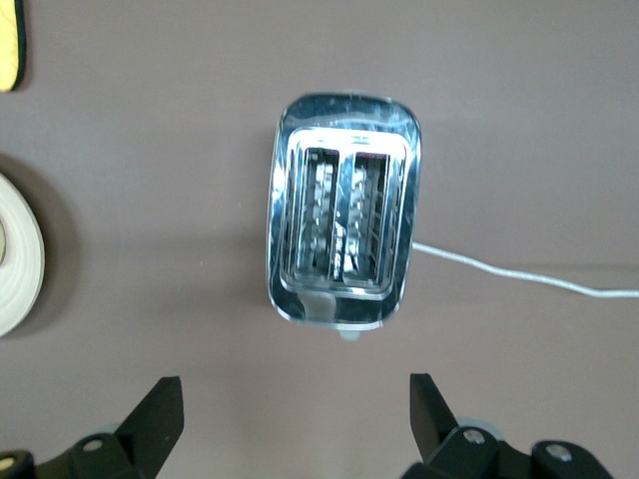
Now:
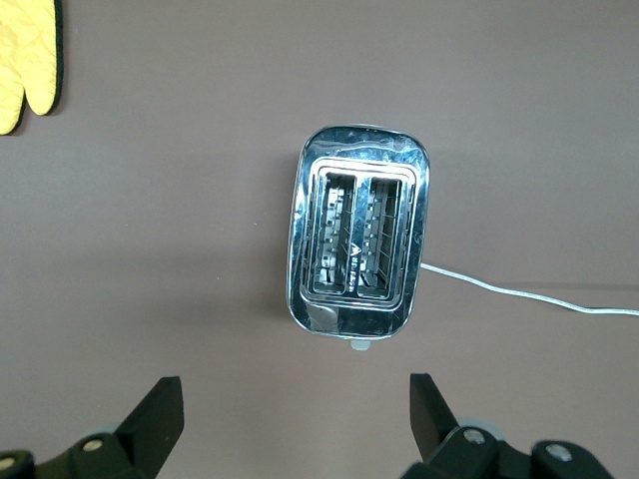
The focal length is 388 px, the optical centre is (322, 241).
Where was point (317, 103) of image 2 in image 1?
[302, 72]
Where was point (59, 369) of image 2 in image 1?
[41, 360]
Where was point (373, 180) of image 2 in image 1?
[359, 154]
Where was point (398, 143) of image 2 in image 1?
[386, 111]
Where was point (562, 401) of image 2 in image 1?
[568, 388]
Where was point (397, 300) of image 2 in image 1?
[386, 285]
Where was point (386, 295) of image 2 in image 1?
[375, 280]
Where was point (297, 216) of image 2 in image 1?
[275, 195]
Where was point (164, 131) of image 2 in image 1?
[138, 106]
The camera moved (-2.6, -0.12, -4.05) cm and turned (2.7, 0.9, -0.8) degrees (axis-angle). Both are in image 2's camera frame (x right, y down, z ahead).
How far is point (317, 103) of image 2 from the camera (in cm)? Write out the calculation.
Match in image 1: (302, 72)
Lens distortion: small
Corrected for the turn = (302, 72) rotated by (-2.7, -0.9, 0.8) degrees = (299, 93)
Shift in x = 299 - 317 = -18 px
Pixels from centre = 299 - 322 = -23 px
Depth = (focal length · move right - pixels from centre · move ahead) / shift = (388 · (-2.6) - (-23) · (-4.05)) / (-18) = (-1008.8 - 93.15) / (-18) = -1101.95 / (-18) = 61.2 cm
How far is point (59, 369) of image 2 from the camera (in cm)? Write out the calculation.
Match in image 1: (41, 360)
Lens distortion: small
Corrected for the turn = (41, 360) rotated by (-2.7, -0.9, 0.8) degrees = (25, 378)
Shift in x = 25 - 59 = -34 px
Pixels from centre = 25 - 322 = -297 px
Depth = (focal length · move right - pixels from centre · move ahead) / shift = (388 · (-2.6) - (-297) · (-4.05)) / (-34) = (-1008.8 - 1202.85) / (-34) = -2211.65 / (-34) = 65.0 cm
